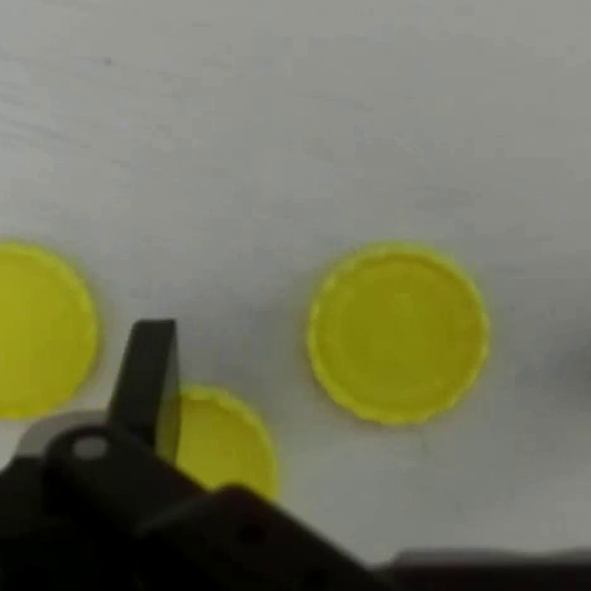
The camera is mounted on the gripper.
Q1. After the wrist spins the camera 360 degrees about its viewing axis, where does the round yellow plastic chip at pixel (399,332) appear, right or left?
A1. right

Q2. Which side should I shove the round yellow plastic chip at pixel (399,332) from, left or right, so it slides out of the frame across the closer side edge?
A2. left

